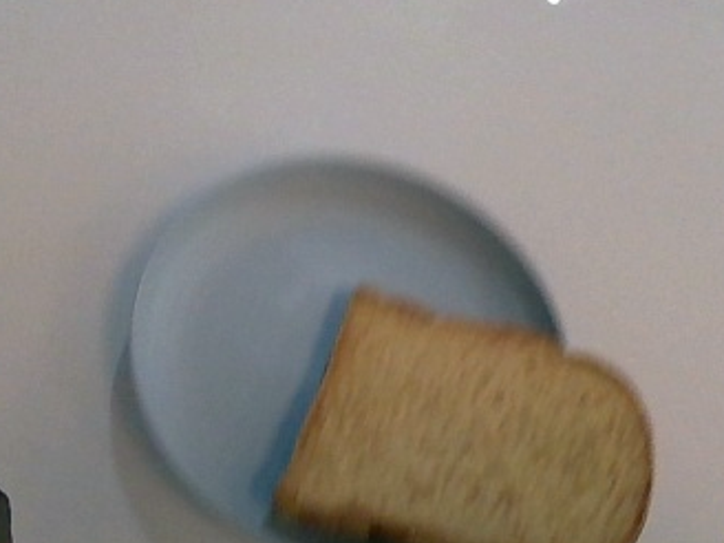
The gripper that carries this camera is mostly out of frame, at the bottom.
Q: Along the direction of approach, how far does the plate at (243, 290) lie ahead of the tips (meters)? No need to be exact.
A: 0.29 m.
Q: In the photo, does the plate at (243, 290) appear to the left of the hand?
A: Yes.
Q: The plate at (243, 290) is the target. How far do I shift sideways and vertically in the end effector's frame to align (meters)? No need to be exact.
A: 0.03 m to the left, 0.12 m down.
